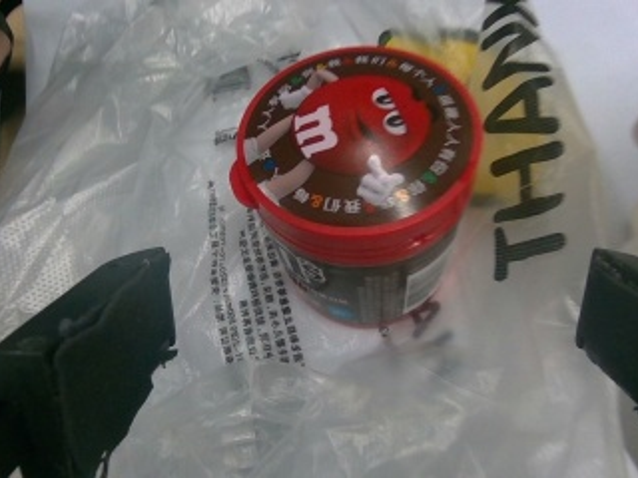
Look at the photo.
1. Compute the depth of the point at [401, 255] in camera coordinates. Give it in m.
0.108 m
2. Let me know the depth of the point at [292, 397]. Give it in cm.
12.9 cm
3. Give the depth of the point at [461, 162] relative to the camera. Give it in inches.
4.0 in
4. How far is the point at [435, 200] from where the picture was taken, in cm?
9.9 cm
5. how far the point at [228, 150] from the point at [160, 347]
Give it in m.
0.138 m
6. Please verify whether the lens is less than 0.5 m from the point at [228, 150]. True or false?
True
